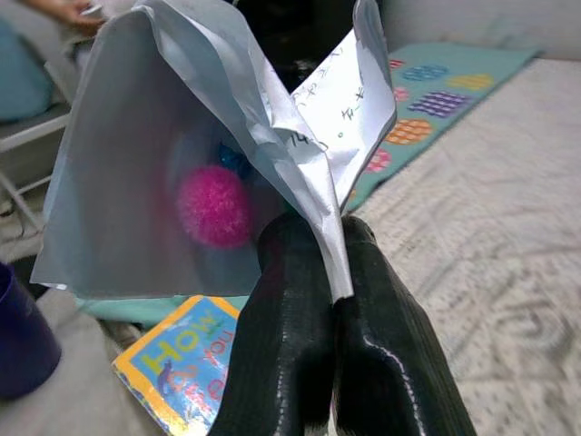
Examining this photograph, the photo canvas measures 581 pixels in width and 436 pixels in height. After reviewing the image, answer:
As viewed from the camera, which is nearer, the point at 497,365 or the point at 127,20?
the point at 127,20

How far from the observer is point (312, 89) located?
116 millimetres

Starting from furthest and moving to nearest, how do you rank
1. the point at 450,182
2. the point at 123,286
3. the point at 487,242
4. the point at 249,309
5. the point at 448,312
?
the point at 450,182, the point at 487,242, the point at 448,312, the point at 123,286, the point at 249,309

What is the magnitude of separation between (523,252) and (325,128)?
0.56m

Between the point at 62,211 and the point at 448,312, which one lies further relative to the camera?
the point at 448,312

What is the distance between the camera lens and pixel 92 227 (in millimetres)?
83

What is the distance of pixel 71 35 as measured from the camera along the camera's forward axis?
1.08 m

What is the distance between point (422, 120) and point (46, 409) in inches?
45.10

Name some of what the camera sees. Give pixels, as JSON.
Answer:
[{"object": "crumpled white paper wrapper", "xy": [228, 136]}]

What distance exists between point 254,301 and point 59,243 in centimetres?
4.7

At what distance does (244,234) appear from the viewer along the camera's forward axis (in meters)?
0.11

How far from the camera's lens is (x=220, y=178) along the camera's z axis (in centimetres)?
10.3

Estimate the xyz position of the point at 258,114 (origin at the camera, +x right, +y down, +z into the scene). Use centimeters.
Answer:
(-0.6, -2.1, 7.7)

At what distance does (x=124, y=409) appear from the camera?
2.833ft

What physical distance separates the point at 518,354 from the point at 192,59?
0.49 meters

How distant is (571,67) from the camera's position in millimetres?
1000

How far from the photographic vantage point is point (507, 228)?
1.925 ft

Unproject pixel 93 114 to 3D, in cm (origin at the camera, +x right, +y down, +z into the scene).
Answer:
(-4.3, -2.2, 8.0)
